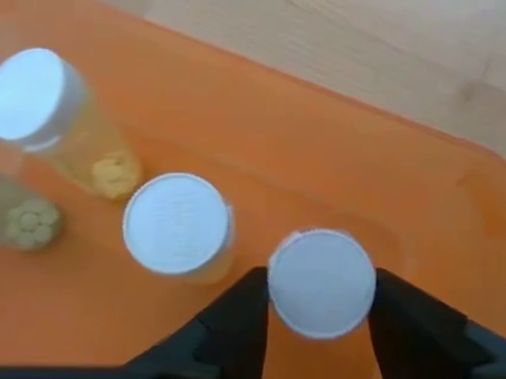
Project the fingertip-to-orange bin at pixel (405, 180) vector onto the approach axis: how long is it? 6.4 centimeters
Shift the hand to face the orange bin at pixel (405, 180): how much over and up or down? right by 4.1 centimeters, then up by 1.2 centimeters
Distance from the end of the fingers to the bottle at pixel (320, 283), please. 1.7 centimeters
